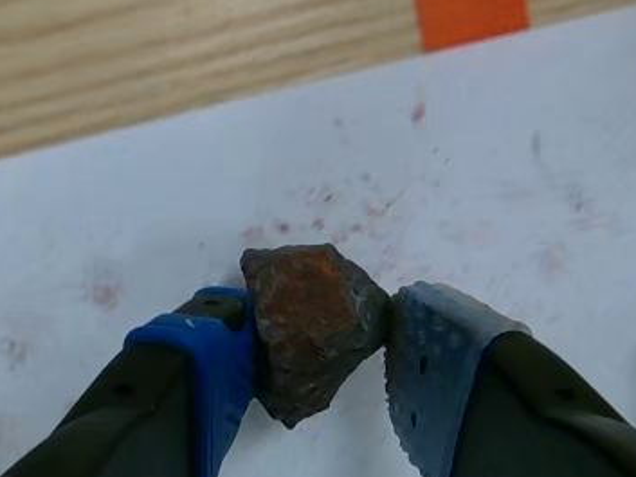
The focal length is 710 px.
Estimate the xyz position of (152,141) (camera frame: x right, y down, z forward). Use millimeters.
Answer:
(-27, -16, 116)

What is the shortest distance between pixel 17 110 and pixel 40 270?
1.02 inches

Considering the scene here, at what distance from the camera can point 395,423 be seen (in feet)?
0.440

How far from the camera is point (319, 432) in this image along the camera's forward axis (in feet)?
0.423

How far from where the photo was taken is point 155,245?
11.8 cm

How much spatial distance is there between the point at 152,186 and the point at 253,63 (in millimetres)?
26

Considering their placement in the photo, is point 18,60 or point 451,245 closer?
point 18,60

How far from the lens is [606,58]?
0.439 ft

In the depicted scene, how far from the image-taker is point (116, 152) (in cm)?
11.5

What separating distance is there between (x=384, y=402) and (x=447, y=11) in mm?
70

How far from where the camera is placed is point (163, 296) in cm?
11.9

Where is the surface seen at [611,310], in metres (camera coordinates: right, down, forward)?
(0.056, 0.014, 0.140)

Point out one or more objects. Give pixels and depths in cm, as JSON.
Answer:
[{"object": "rust-brown rock", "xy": [299, 324], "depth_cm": 12.4}]

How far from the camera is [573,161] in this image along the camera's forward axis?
0.135 meters

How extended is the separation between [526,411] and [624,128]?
0.065 meters

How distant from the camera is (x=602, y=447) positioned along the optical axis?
0.085 meters
